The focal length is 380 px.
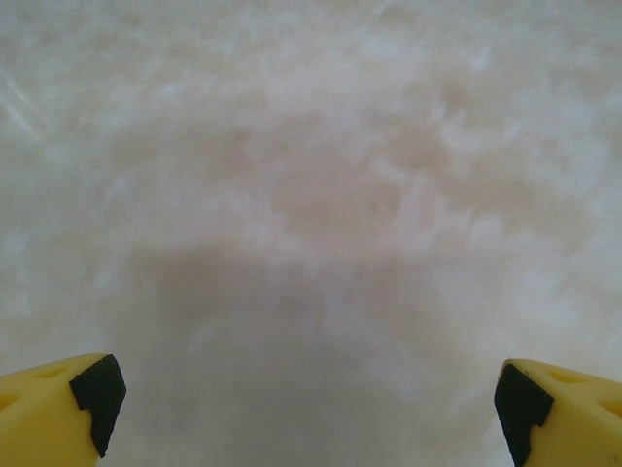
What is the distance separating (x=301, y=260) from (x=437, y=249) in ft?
0.226

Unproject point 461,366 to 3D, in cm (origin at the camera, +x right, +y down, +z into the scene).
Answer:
(6.8, 5.6, 16.4)

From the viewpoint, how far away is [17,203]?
0.215m

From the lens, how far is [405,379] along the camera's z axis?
16.2 centimetres

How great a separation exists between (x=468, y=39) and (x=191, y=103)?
0.208m

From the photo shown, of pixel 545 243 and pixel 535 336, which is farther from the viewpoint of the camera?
pixel 545 243

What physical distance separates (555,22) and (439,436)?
12.34 inches

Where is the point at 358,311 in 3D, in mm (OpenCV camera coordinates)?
(25, 35, 178)

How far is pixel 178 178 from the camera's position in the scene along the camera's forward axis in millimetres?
221

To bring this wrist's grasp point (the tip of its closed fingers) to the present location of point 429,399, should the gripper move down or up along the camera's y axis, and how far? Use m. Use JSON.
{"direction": "down", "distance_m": 0.033}

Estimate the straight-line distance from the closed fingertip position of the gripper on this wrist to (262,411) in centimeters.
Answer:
7.6

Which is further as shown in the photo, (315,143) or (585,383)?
(315,143)

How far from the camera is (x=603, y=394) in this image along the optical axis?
7.2 cm

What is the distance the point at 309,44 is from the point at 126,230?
0.621ft

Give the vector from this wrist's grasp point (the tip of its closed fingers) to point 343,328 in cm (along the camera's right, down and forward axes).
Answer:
(1.7, 0.7, 8.0)

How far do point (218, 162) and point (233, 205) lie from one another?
3.4cm

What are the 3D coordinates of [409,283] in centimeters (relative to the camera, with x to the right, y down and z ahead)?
(5.1, 2.3, 18.4)

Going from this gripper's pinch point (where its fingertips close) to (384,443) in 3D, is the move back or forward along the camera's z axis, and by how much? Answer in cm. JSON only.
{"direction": "forward", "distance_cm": 5.6}

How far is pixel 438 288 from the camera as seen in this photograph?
0.182 metres

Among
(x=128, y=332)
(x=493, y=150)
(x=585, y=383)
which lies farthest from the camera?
(x=493, y=150)

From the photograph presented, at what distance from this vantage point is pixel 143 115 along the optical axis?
0.819ft

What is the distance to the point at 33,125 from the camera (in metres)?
0.248

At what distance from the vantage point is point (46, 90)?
26.5 cm

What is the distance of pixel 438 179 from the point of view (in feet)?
0.710

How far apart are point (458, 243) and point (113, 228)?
18.2 cm

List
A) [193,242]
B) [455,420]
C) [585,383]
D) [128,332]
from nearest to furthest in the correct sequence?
[585,383], [455,420], [128,332], [193,242]
